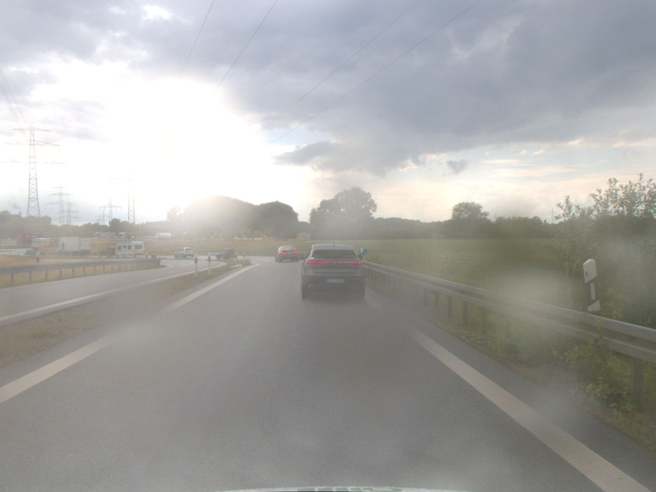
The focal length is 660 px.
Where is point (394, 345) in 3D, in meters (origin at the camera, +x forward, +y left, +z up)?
(10.15, -1.01, -1.45)

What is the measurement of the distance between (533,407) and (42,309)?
12.3 meters

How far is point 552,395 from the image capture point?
22.8 feet

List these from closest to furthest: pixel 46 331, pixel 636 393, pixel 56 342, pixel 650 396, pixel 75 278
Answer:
1. pixel 650 396
2. pixel 636 393
3. pixel 56 342
4. pixel 46 331
5. pixel 75 278

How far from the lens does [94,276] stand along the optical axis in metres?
36.4

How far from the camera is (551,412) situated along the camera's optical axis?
605cm

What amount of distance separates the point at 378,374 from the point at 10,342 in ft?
20.6

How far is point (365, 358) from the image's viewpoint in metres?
8.98

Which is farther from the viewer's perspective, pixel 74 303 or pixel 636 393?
pixel 74 303

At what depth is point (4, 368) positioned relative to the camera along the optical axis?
7.93 meters

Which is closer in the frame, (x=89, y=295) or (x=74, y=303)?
(x=74, y=303)

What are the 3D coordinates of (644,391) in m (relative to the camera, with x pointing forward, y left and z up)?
(6.62, -3.13, -1.37)

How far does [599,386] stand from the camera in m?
7.06

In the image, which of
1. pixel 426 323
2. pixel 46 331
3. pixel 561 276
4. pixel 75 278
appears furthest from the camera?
pixel 75 278

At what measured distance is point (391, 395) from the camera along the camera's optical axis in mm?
6694

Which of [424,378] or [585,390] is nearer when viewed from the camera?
[585,390]

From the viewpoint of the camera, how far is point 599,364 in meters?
8.74

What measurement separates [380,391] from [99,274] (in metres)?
35.9

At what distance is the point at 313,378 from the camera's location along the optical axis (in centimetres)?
761

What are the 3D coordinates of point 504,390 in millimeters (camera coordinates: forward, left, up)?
(6999, -1847, -1447)

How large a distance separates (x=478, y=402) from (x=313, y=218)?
1133 centimetres

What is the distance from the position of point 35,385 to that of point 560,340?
6.32m

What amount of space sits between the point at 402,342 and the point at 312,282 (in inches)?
284
